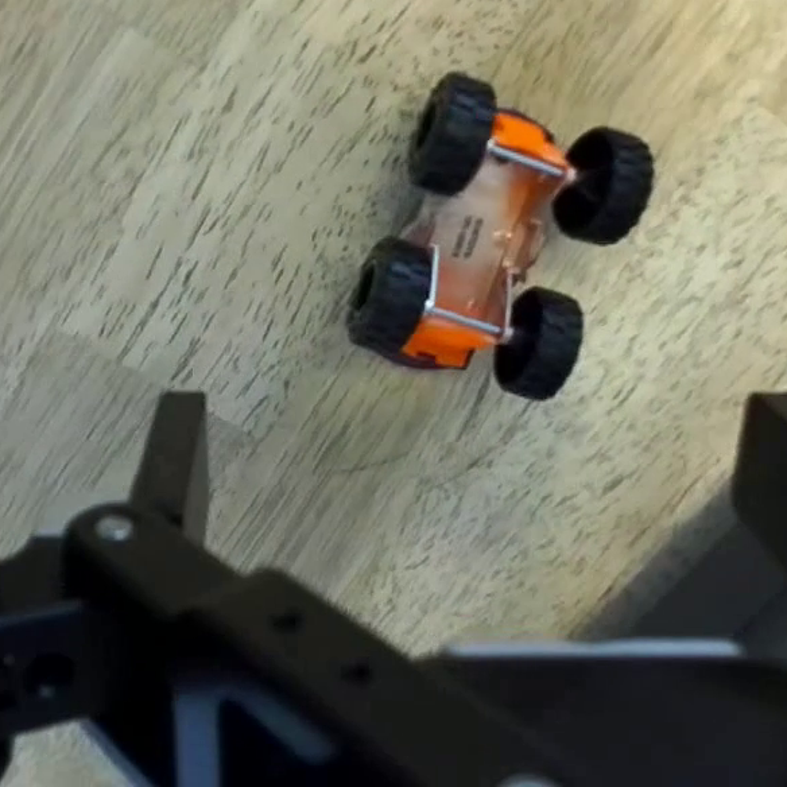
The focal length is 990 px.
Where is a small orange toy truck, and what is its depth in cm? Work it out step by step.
Pixel: (442, 306)
Endpoints: (452, 369), (546, 129)
Size in pixels = √((546 − 452)² + (369 − 129)²) = 258 px
Actual size ≈ 6.8 cm
Depth = focal length × actual size ÷ size in pixels = 990 × 6.8 ÷ 258 = 26.1 cm
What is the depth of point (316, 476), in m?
0.295
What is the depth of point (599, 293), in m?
0.279
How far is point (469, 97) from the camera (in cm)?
23.5
